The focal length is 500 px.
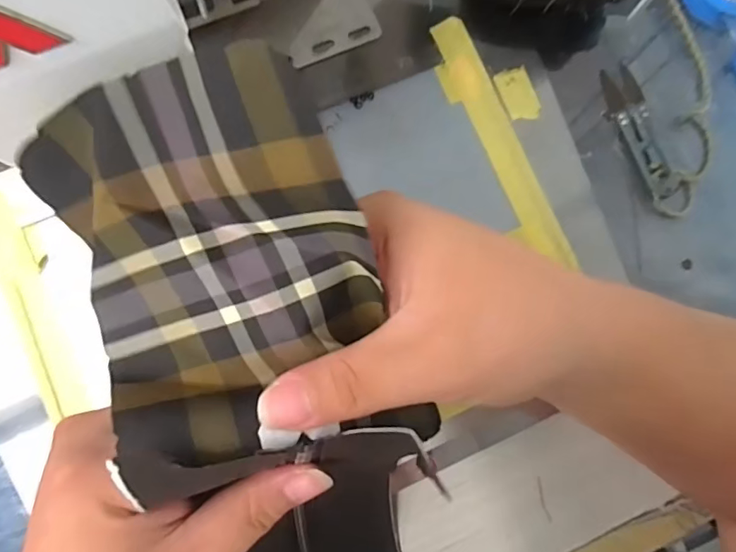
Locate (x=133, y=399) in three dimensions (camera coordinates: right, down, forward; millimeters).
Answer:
(-81, 43, 174)

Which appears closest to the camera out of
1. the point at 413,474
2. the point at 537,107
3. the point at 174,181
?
the point at 174,181

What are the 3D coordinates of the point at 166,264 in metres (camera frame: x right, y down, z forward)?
(-0.069, -0.004, 0.173)

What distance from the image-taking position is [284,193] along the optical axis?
0.152 m

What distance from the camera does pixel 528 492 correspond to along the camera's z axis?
0.343 metres

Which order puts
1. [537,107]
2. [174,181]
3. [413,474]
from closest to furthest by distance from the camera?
[174,181] → [413,474] → [537,107]

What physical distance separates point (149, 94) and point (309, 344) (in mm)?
94

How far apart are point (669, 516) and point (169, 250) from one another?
1.214 feet

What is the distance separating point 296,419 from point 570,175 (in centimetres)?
27.8

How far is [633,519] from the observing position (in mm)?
343

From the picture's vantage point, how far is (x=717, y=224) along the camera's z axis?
356 millimetres

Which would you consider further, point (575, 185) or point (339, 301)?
point (575, 185)

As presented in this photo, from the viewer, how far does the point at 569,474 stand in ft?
1.125

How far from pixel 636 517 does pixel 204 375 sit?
12.59 inches

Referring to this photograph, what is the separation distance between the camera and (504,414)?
33.2 centimetres

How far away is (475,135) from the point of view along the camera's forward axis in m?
0.358

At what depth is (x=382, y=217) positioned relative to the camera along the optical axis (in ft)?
0.571

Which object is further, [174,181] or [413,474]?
[413,474]

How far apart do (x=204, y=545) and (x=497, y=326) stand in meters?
0.134

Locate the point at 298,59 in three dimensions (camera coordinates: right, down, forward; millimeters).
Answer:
(-44, -137, 319)

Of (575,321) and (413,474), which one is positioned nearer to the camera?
(575,321)

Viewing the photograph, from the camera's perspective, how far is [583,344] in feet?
0.603
